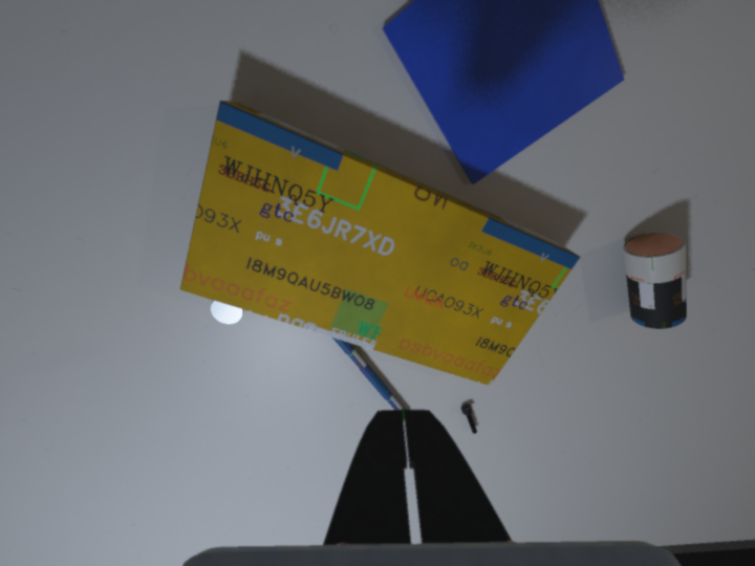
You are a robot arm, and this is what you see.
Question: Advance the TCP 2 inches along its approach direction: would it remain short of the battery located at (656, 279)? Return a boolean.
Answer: true

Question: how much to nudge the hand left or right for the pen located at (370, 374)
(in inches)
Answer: left: 0.5 inches

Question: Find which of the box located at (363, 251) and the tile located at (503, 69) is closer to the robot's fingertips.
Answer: the box

